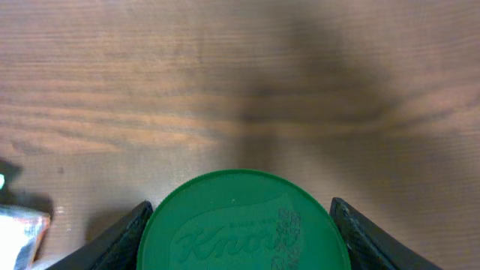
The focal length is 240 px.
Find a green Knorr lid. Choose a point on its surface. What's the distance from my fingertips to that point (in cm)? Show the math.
Where the fingertips would meet: at (237, 223), depth ≈ 9.5 cm
Green Knorr lid: at (238, 221), depth ≈ 6.6 cm
Forward = object depth - fingertip depth = 6.6 - 9.5 = -2.9 cm
Right of the fingertips ≈ 0.1 cm
Down from the fingertips ≈ -1.1 cm
Distance = √(forward² + right² + down²) = √((-2.9)² + 0.1² + (-1.1)²) = 3.1 cm
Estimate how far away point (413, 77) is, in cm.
23.9
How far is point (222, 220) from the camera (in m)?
0.066
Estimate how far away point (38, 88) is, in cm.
23.7
